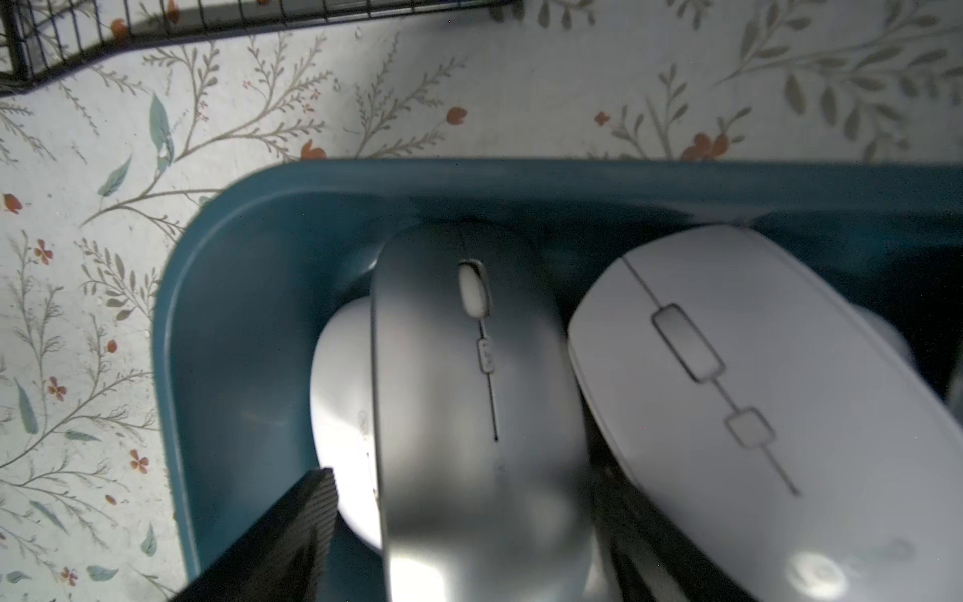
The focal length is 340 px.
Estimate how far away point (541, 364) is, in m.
0.09
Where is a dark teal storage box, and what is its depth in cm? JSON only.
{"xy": [229, 322], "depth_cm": 8.9}
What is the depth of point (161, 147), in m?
0.14
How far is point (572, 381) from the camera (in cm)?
9.1
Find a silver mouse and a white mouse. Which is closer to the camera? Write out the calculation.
Silver mouse: at (459, 365), depth: about 8.5 cm
White mouse: at (338, 395), depth: about 11.2 cm
Depths: 8.5 < 11.2
Closer: silver mouse
